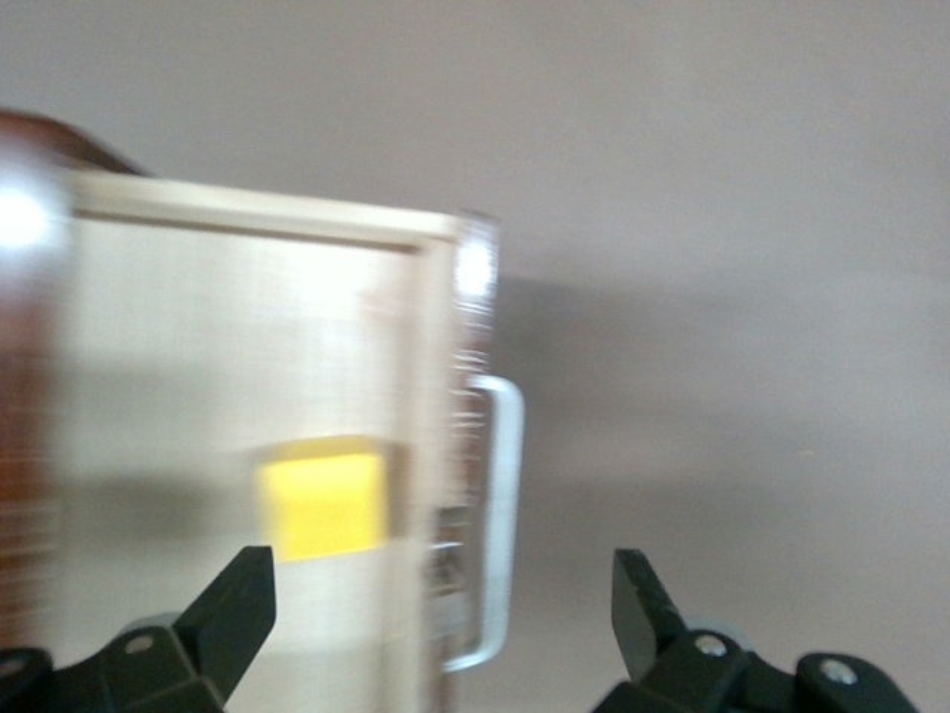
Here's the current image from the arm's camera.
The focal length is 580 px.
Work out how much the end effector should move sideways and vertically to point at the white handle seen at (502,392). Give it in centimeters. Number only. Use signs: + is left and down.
(-2.8, -1.2)
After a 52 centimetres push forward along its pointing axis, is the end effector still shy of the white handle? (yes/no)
no
